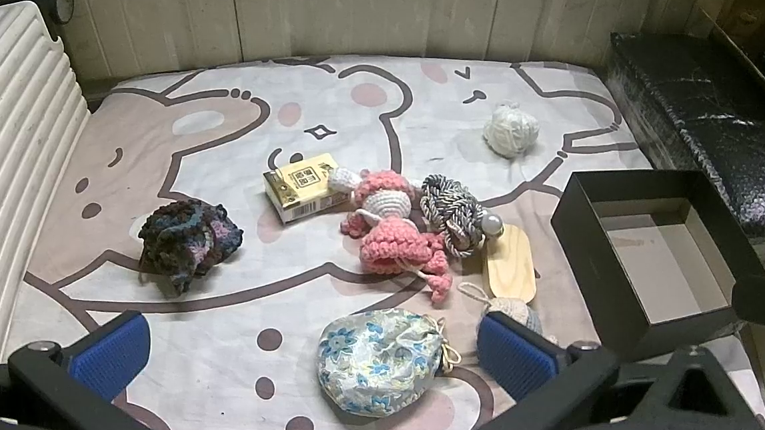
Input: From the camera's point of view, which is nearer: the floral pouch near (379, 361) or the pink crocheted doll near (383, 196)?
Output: the floral pouch
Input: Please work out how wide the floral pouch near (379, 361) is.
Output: 10 centimetres
